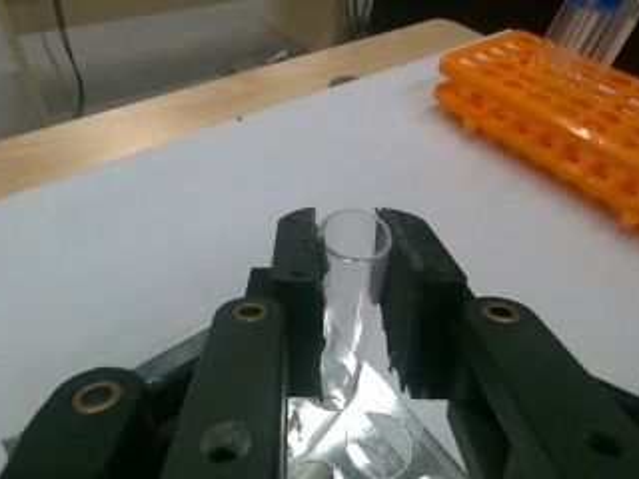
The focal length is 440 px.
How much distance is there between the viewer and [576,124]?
31.1cm

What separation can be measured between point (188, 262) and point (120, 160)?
0.115 meters

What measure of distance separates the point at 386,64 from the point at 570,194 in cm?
25.8

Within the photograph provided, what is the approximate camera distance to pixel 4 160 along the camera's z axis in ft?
1.082

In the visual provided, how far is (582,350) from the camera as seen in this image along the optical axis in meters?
0.241

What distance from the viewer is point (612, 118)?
1.075ft

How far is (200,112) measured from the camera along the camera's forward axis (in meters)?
0.400

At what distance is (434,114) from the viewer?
0.396m

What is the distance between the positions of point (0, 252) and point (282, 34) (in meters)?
2.048

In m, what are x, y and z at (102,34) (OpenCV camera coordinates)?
(-0.989, -0.935, 1.931)

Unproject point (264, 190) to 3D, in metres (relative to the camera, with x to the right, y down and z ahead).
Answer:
(-0.039, -0.035, 0.306)

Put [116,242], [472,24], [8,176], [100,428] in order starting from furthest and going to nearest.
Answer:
[472,24]
[8,176]
[116,242]
[100,428]

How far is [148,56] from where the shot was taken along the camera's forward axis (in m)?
1.816

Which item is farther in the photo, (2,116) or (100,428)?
(2,116)

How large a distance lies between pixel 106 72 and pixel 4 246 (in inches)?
67.88

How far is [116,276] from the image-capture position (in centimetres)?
24.4

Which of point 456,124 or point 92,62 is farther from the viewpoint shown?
point 92,62
